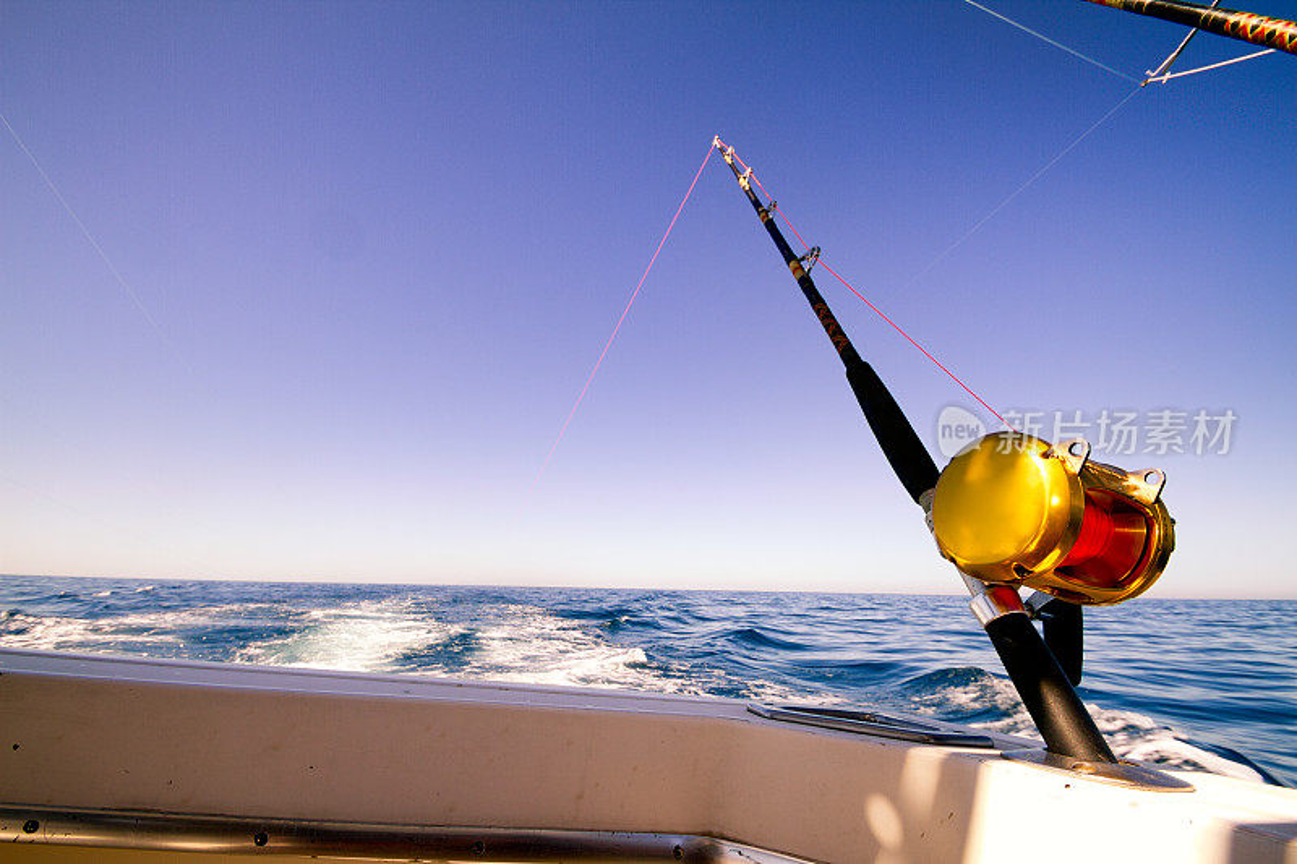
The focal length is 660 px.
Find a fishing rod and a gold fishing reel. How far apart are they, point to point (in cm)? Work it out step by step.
Fishing rod: at (1015, 530), depth: about 58.5 cm
Gold fishing reel: at (1051, 519), depth: about 57.0 cm
Difference across the image: about 2.6 cm
Depth difference = 58.5 - 57.0 = 1.5 cm
Straight-line distance = sqrt(difference across the image^2 + depth difference^2) = sqrt(2.6^2 + 1.5^2) = 3.0 cm
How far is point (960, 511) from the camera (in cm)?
62.8
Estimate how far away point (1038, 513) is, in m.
0.574
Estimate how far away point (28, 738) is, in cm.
85.3
